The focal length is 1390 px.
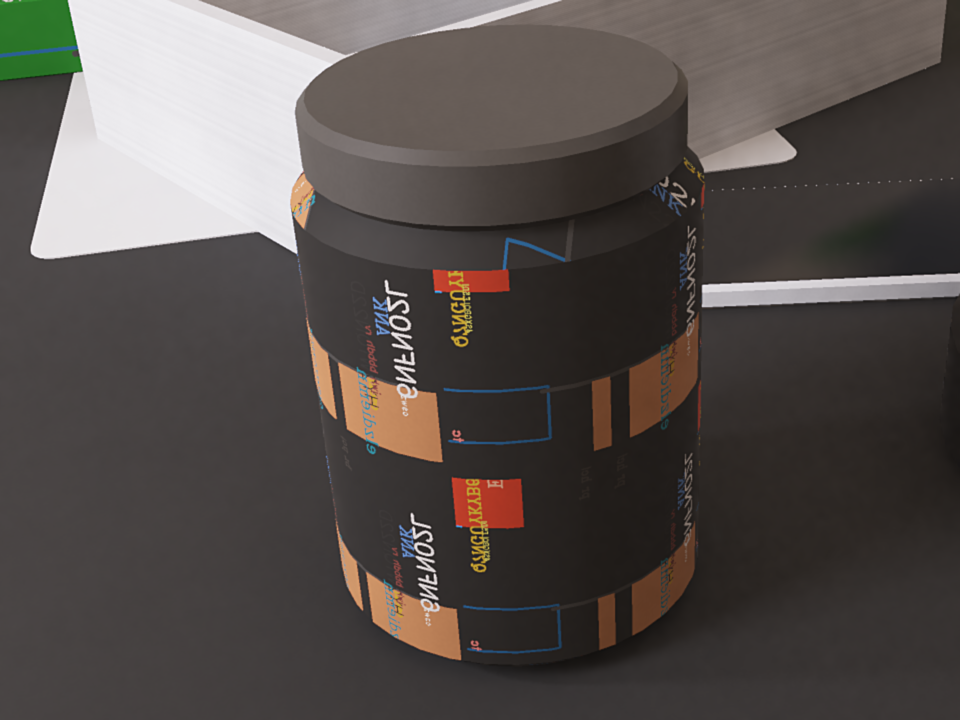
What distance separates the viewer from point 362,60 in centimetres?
28.0

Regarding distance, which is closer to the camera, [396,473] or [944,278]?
[396,473]

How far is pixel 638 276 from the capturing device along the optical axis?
9.83 inches

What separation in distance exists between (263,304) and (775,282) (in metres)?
0.160

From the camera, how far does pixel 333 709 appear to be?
28.6 cm

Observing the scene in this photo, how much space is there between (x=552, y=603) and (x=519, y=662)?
0.054 ft

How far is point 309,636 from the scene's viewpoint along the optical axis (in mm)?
306

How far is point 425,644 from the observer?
11.39 inches

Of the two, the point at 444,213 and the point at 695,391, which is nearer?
the point at 444,213

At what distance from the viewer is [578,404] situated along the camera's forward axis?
0.256 meters

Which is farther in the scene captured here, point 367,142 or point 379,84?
point 379,84

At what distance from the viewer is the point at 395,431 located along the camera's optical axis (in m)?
0.264

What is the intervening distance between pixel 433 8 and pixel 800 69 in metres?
0.196

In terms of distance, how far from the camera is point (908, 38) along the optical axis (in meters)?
0.578

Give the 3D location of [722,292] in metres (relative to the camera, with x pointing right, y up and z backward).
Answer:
(0.073, 0.020, -0.418)

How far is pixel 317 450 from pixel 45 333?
0.393 ft

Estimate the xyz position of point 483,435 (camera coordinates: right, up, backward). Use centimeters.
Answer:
(0.1, -1.4, -25.7)
